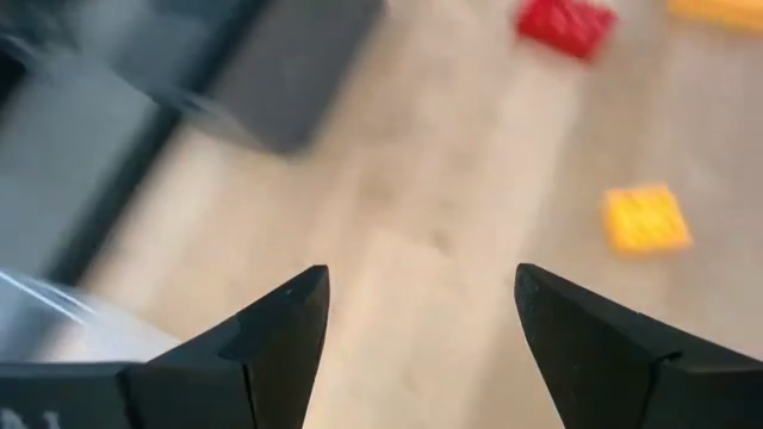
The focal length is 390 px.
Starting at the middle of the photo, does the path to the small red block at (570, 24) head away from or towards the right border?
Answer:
Towards.
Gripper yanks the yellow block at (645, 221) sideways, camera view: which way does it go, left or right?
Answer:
Left.
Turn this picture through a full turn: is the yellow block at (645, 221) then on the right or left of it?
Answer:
Right.
